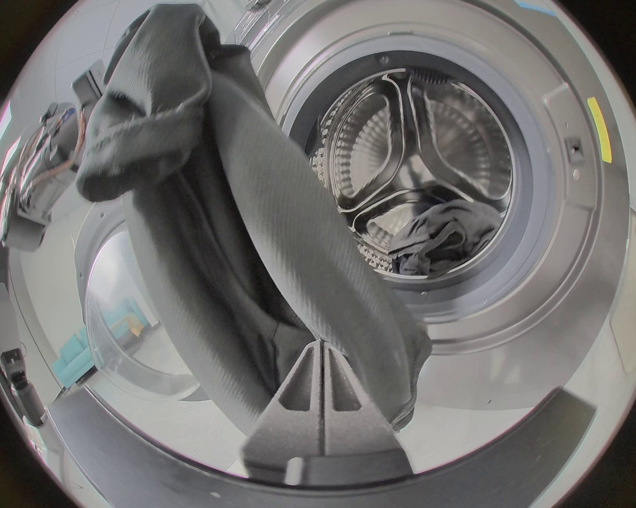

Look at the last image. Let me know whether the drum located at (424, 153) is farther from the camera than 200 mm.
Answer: yes
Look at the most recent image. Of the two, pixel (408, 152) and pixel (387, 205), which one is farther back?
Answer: pixel (387, 205)
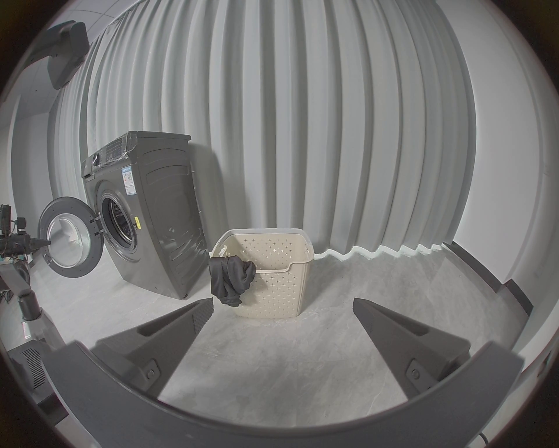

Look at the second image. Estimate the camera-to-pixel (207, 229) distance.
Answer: 1042 mm
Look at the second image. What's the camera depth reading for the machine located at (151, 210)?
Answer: 521 mm
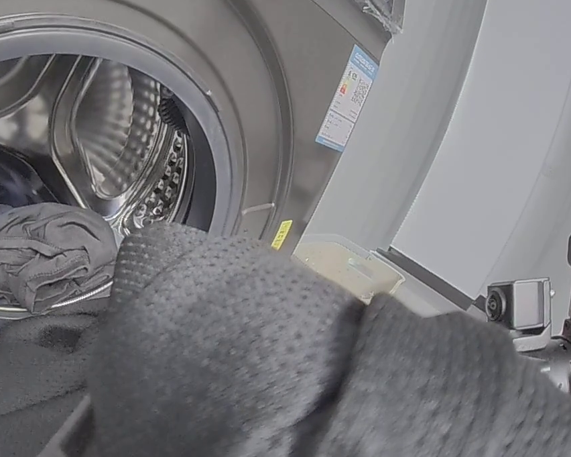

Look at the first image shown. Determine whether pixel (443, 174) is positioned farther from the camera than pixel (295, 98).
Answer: yes
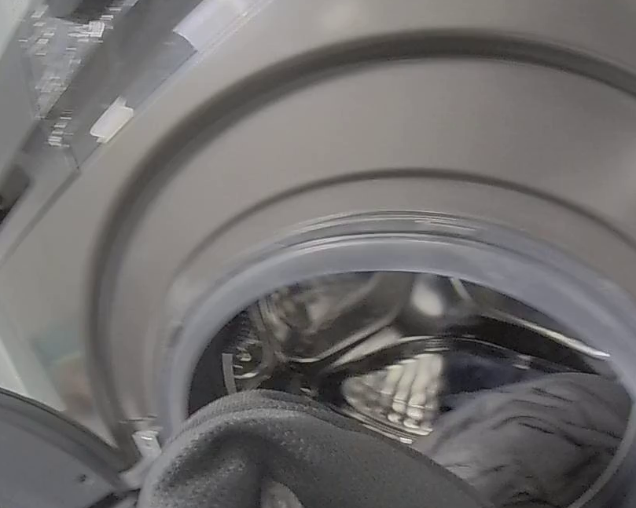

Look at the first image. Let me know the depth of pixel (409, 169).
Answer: 361 mm
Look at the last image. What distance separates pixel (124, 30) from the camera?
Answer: 167 mm
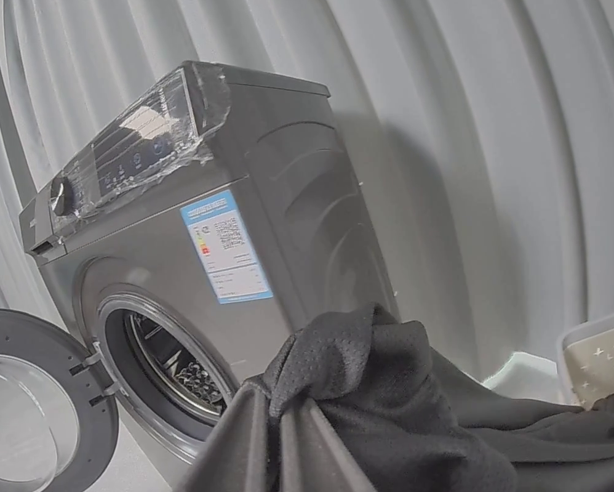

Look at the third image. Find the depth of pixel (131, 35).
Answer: 184 mm
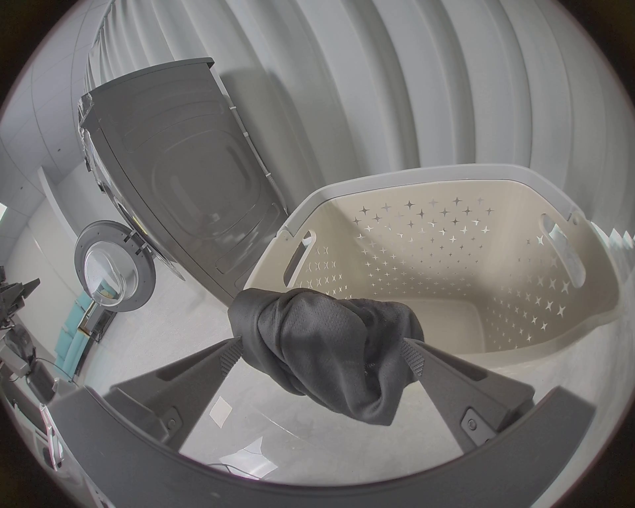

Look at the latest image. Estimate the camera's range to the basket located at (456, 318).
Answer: 354 mm
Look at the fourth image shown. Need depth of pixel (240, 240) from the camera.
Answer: 204 mm
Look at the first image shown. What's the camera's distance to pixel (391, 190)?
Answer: 419 mm
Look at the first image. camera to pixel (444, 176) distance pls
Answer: 317 mm
